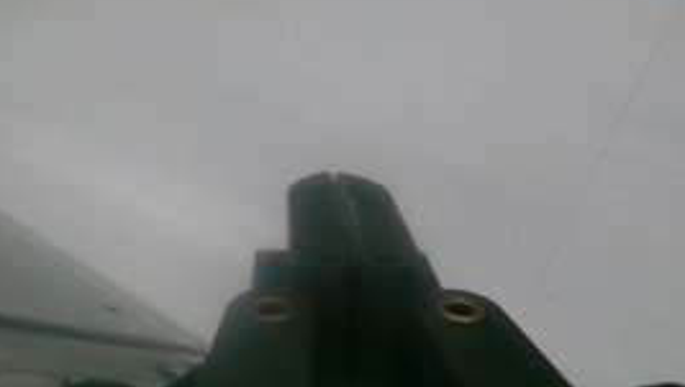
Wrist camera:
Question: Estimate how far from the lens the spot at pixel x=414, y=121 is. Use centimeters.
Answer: 24cm

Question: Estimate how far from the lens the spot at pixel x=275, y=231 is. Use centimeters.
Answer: 19cm

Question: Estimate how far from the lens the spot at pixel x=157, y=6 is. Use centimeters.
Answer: 36cm

